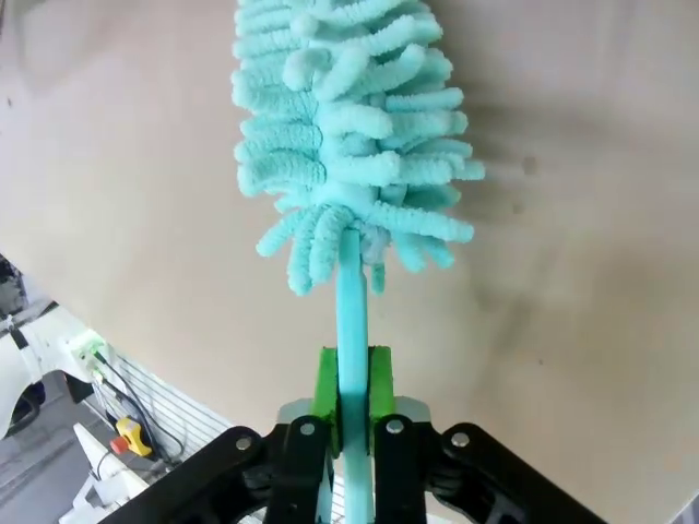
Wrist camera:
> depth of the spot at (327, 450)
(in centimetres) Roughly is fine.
approximately 9 centimetres
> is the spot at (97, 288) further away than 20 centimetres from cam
yes
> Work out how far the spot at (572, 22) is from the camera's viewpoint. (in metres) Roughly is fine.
approximately 0.15 metres
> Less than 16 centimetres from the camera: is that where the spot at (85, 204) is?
no
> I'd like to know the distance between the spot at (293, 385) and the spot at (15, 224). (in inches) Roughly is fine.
approximately 24 inches
